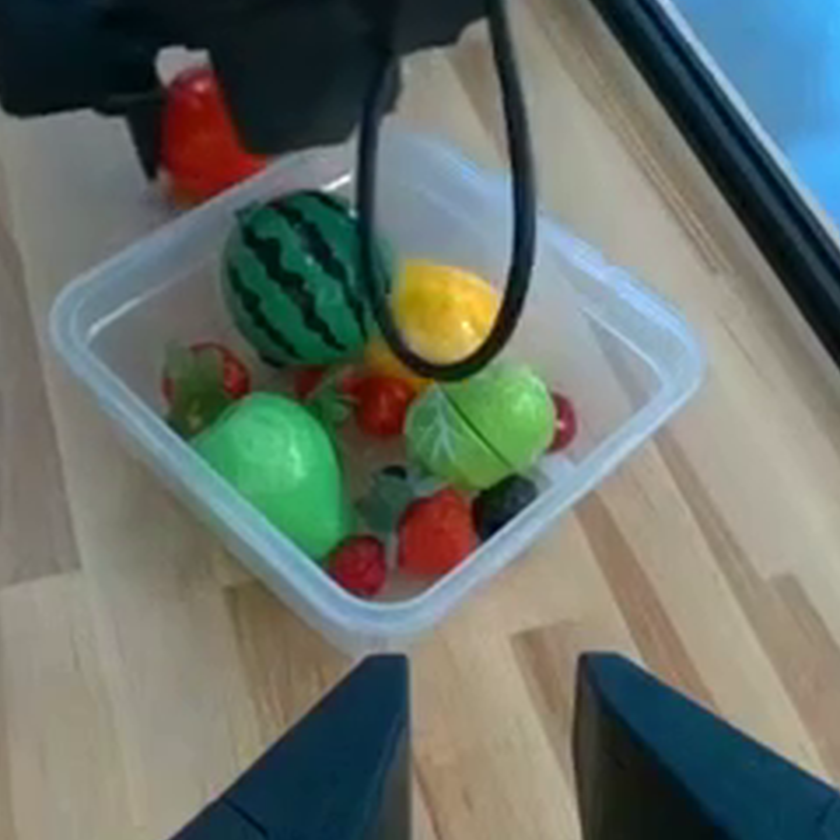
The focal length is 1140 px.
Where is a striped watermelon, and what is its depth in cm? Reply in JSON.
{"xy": [295, 299], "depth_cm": 39.3}
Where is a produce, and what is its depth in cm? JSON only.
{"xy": [274, 453], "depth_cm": 37.2}
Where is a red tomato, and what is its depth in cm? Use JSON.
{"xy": [204, 155], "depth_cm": 47.4}
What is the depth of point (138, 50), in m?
0.386
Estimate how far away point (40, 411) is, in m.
0.433
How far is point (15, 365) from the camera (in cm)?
44.4
